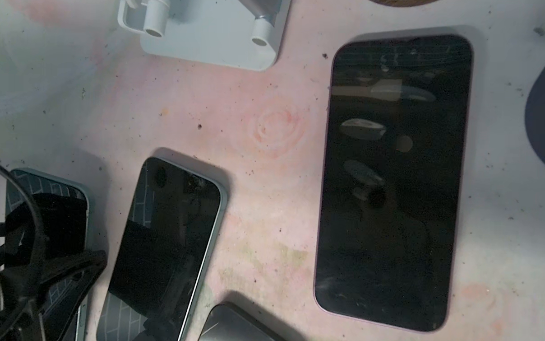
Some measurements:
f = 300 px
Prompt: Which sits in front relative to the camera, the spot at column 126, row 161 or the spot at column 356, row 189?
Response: spot at column 356, row 189

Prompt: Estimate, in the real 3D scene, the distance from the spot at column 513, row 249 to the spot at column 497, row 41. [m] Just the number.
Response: 0.101

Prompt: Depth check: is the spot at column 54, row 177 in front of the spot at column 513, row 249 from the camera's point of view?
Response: no

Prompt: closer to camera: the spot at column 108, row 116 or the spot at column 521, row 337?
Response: spot at column 521, row 337

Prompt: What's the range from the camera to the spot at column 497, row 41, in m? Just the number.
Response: 0.169

